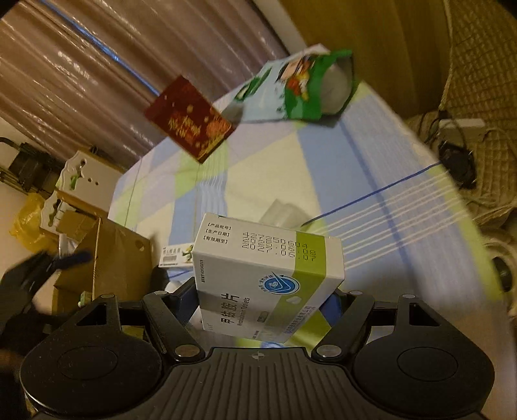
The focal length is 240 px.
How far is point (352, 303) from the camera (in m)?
0.083
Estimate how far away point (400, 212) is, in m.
0.241
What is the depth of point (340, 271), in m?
0.089
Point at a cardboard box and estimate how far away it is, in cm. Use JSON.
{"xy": [119, 268], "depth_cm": 37.0}
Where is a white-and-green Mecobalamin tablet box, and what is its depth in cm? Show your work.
Location: (262, 279)
Endpoints: (194, 269), (329, 295)
Span in the image = √((329 - 194)² + (295 - 269)²) = 137 px
Physical span ≈ 5.8 cm
Distance from the camera = focal length × physical span / span in the image = 240 × 5.8 / 137 = 10.2 cm
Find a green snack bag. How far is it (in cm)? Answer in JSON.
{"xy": [311, 85], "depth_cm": 31.7}
